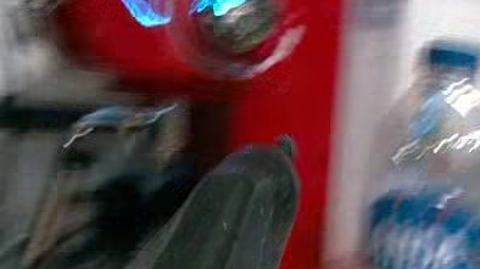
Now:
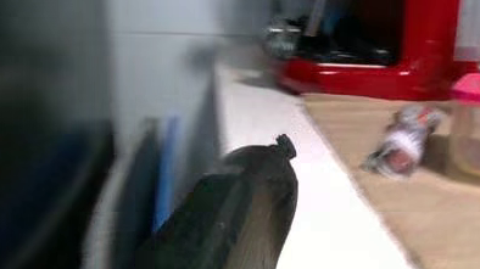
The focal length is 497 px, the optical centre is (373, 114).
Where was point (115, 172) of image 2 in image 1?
out of view
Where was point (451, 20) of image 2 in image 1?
[313, 215]
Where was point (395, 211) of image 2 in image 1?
out of view
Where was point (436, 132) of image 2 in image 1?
out of view
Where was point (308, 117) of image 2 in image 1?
out of view
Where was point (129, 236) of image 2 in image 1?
out of view
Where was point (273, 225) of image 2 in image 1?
on the gripper
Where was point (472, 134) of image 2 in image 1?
out of view
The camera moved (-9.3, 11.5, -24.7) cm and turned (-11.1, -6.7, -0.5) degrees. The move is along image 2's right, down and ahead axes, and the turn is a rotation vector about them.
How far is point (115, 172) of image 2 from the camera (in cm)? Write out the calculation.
Match in image 1: out of view, so can't triangulate
Depth by eye ≈ 52.3 cm
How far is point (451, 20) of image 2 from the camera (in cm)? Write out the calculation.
Match in image 1: (313, 215)
Lens distortion: small
With the camera's turn undone = (313, 215) rotated by (11.1, 6.7, 0.5) degrees = (372, 117)
Parallax in y = 117 − 20 = 97 px
Pixels from centre = 117 − 114 = 3 px
Depth = (focal length × move down − pixels from centre × move ahead) ÷ parallax = (497 × 11.5 − 3 × (-24.7)) ÷ 97 = (5715.5 − (-74.1)) ÷ 97 = 5789.6 ÷ 97 = 59.7 cm
